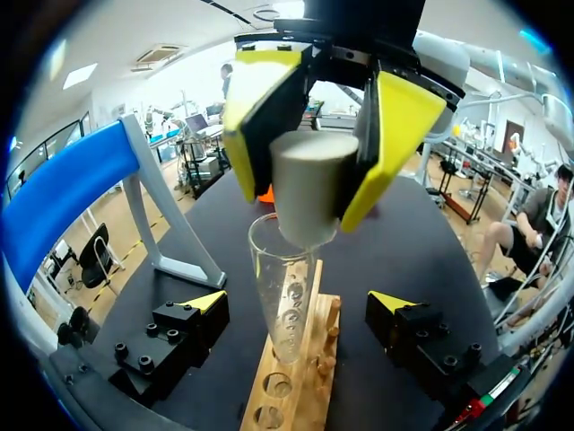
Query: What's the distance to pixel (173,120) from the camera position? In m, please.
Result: About 1.892 m
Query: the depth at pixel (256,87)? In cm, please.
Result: About 6.4 cm
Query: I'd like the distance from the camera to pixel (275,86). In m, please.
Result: About 0.064 m
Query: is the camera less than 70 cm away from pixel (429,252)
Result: Yes
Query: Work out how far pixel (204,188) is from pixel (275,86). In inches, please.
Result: About 97.9 in
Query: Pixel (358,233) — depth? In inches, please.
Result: About 14.4 in
